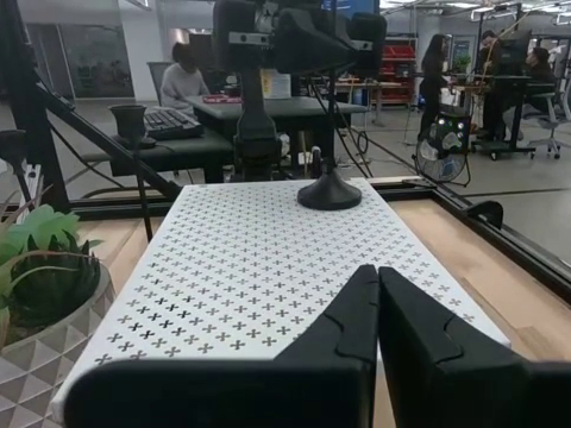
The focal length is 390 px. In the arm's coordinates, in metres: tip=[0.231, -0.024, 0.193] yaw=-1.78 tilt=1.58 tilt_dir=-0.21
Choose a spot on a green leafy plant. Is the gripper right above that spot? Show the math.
Green leafy plant: at (50, 293)
Spot straight below the gripper: below the image
Error right in the image ≈ -0.188 m
Error up in the image ≈ 0.107 m
Image right, in the arm's axes = (cos(yaw), sin(yaw)) = (cos(-1.78), sin(-1.78)) = (-0.208, -0.978)
Image up, in the arm's axes = (-sin(yaw), cos(yaw)) = (0.978, -0.208)
Move = error right × image right + error up × image up = -0.188 × (-0.208, -0.978) + 0.107 × (0.978, -0.208) = (0.144, 0.162) m
New position = tip + move = (0.231, -0.024) + (0.144, 0.162) = (0.375, 0.138) m
Distance to move = √(0.144² + 0.162²) = 0.217 m
Lined up (within 0.02 m)? 0.217 ≥ 0.02, so no
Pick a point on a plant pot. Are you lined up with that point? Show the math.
Plant pot: at (11, 379)
Spot straight below the gripper: below the image
Error right in the image ≈ -0.197 m
Error up in the image ≈ 0.075 m
Image right, in the arm's axes = (cos(yaw), sin(yaw)) = (cos(-1.78), sin(-1.78)) = (-0.208, -0.978)
Image up, in the arm's axes = (-sin(yaw), cos(yaw)) = (0.978, -0.208)
Move = error right × image right + error up × image up = -0.197 × (-0.208, -0.978) + 0.075 × (0.978, -0.208) = (0.114, 0.177) m
New position = tip + move = (0.231, -0.024) + (0.114, 0.177) = (0.345, 0.153) m
Distance to move = √(0.114² + 0.177²) = 0.211 m
Lined up (within 0.02 m)? 0.211 ≥ 0.02, so no
